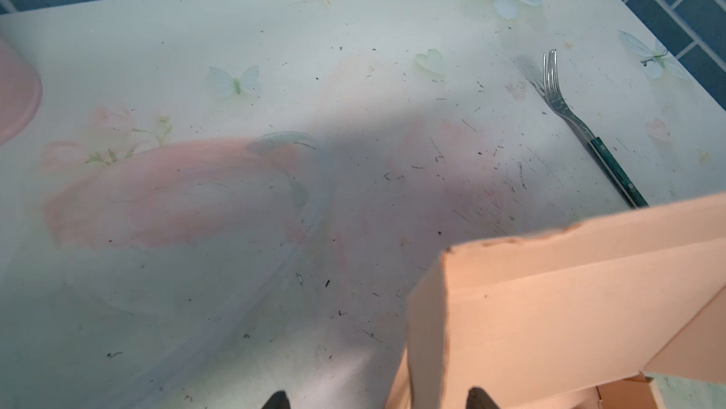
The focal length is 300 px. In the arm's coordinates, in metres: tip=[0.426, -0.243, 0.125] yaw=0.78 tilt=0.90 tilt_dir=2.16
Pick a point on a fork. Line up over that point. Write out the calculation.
Fork: pixel (555, 100)
Going straight down, the gripper lands at: (332, 386)
Error right in the picture ~ 0.242 m
Error up in the picture ~ 0.273 m
Picture right, in the arm's axes = (cos(yaw), sin(yaw)) = (cos(0.78), sin(0.78)) = (0.711, 0.703)
Picture up, in the arm's axes = (-sin(yaw), cos(yaw)) = (-0.703, 0.711)
Move = error right * picture right + error up * picture up = 0.242 * (0.711, 0.703) + 0.273 * (-0.703, 0.711) = (-0.020, 0.364) m
New position = tip + move = (0.426, -0.243) + (-0.020, 0.364) = (0.406, 0.121) m
Distance to move = sqrt((-0.020)**2 + 0.364**2) = 0.365 m
Lined up already (within 0.02 m)? 0.365 >= 0.02, so no
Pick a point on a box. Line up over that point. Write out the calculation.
Box: pixel (683, 314)
Going straight down, the gripper lands at: (332, 386)
Error right in the picture ~ 0.147 m
Error up in the picture ~ 0.029 m
Picture right, in the arm's axes = (cos(yaw), sin(yaw)) = (cos(0.78), sin(0.78)) = (0.711, 0.703)
Picture up, in the arm's axes = (-sin(yaw), cos(yaw)) = (-0.703, 0.711)
Move = error right * picture right + error up * picture up = 0.147 * (0.711, 0.703) + 0.029 * (-0.703, 0.711) = (0.084, 0.124) m
New position = tip + move = (0.426, -0.243) + (0.084, 0.124) = (0.510, -0.119) m
Distance to move = sqrt(0.084**2 + 0.124**2) = 0.150 m
Lined up already (within 0.02 m)? 0.150 >= 0.02, so no
